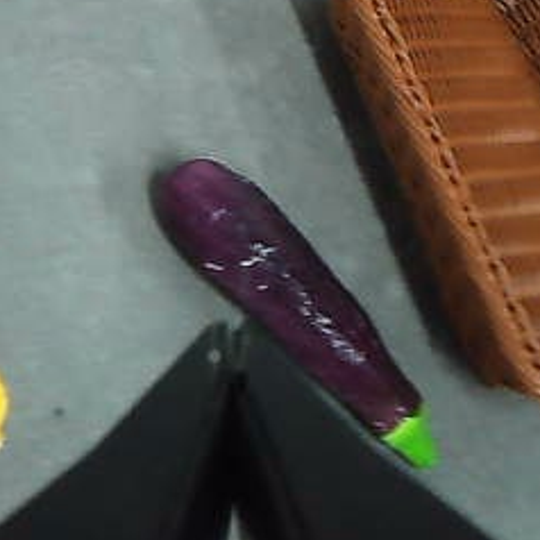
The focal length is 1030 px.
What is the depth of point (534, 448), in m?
0.49
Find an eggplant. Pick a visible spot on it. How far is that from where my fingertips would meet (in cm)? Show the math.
Where the fingertips would meet: at (229, 356), depth ≈ 13.3 cm
Eggplant: at (230, 232), depth ≈ 43.1 cm
Ahead = object depth - fingertip depth = 43.1 - 13.3 = 29.8 cm
Right of the fingertips ≈ 0.0 cm
Down from the fingertips ≈ 0.8 cm
Distance = √(ahead² + right² + down²) = √(29.8² + 0.0² + 0.8²) = 29.8 cm
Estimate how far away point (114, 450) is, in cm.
9.5
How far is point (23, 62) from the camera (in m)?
0.47
